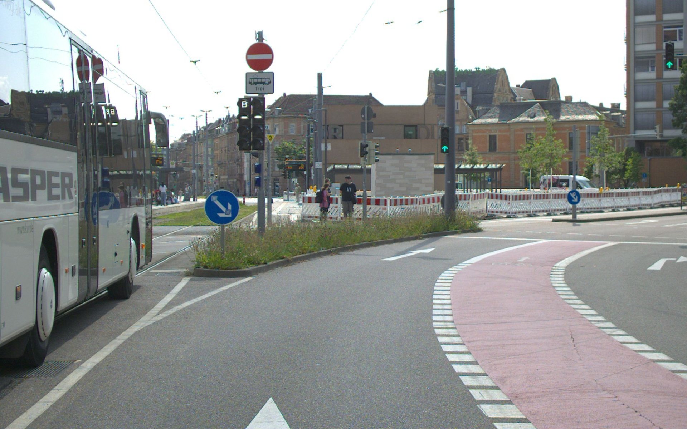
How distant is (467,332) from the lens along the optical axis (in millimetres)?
13439

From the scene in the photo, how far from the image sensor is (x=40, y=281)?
9489 millimetres

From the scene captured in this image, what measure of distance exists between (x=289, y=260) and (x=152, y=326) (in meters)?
9.44

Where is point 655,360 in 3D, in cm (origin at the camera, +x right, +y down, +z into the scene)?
(294, 140, 1148)

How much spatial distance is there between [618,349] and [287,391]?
14.0ft

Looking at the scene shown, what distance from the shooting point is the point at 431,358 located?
37.6 ft

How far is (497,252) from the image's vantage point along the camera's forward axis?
92.9 feet

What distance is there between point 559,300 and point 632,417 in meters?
8.98

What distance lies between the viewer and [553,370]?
35.2ft

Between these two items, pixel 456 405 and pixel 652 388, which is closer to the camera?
pixel 456 405

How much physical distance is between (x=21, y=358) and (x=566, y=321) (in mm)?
7321

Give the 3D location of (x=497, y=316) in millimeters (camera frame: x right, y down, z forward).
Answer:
(1931, 1308, 15181)

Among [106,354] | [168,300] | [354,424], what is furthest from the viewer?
[168,300]

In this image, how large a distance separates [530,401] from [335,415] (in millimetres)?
1574

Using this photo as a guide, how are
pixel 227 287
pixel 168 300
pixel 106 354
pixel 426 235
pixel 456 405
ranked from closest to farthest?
pixel 456 405
pixel 106 354
pixel 168 300
pixel 227 287
pixel 426 235

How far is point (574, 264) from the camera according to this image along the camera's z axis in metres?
25.0

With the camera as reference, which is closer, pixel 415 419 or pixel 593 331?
pixel 415 419

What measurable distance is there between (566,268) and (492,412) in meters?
15.7

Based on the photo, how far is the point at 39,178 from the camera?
9414mm

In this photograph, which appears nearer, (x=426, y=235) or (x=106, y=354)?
(x=106, y=354)

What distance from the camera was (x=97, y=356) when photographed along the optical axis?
11.0 m

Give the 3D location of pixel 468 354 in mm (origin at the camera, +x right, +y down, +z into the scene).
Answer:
(1211, 1369, 11672)

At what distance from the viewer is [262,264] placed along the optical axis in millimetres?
21110
